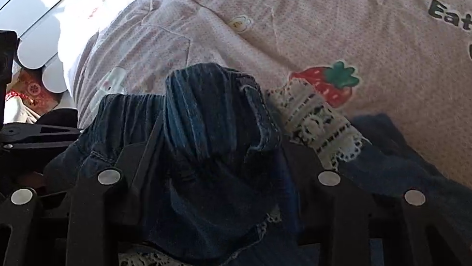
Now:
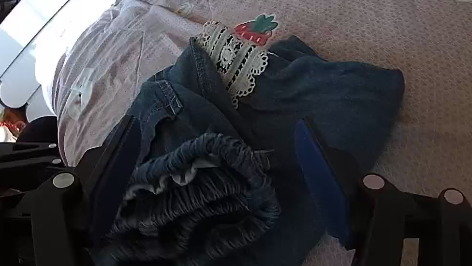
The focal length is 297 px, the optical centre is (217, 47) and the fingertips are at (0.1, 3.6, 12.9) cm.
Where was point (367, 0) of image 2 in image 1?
[462, 81]
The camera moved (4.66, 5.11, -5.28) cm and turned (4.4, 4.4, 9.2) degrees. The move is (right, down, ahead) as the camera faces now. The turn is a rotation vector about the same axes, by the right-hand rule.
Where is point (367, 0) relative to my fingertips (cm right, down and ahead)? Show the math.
In image 1: (462, 81)
Lens distortion: large, but it has little effect on this depth
Corrected for the turn = (462, 81) rotated by (-4.4, -4.4, -9.2) degrees = (431, 66)
Shift in y = 66 - 0 = 66 px
Pixels from centre = 66 - 47 = 19 px
Depth = (focal length × move down - pixels from centre × move ahead) / shift = (297 × 5.11 - 19 × (-5.28)) / 66 = (1517.67 - (-100.32)) / 66 = 1617.99 / 66 = 24.5 cm
Right of the camera ≈ 13.7 cm
Down from the camera ≈ -4.3 cm
Offset = (right, down, depth) - fingertips = (13.7, -4.3, 24.5) - (0.1, 3.6, 12.9) = (13.6, -7.9, 11.6) cm
Between the fingers? no
